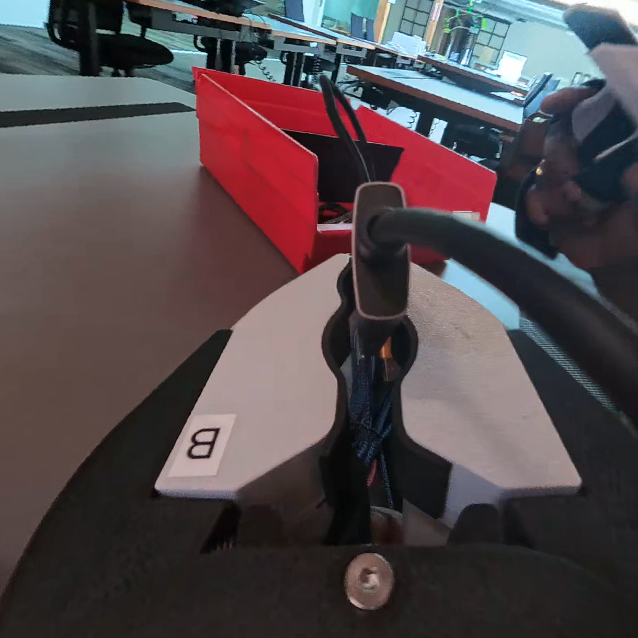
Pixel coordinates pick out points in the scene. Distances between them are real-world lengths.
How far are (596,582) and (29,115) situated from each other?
659 millimetres

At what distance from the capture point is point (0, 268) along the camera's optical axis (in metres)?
0.292

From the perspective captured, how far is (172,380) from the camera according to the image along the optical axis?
0.094 metres

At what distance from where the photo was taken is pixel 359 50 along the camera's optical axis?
4.430 metres

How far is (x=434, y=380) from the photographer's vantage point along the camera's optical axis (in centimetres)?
8.5

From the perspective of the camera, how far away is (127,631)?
51 millimetres

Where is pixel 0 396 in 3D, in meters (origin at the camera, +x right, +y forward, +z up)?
(-0.142, 0.218, -0.034)

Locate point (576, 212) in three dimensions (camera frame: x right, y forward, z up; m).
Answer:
(0.150, 0.221, 0.062)

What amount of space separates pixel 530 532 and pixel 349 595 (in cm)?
2.6

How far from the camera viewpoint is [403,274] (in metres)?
0.088

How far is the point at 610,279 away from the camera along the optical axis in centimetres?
25.3

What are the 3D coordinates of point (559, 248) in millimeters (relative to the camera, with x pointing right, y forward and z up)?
(159, 253, 47)

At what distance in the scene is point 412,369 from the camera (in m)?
0.089

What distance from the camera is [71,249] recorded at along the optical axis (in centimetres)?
32.4

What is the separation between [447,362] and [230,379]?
0.046 meters
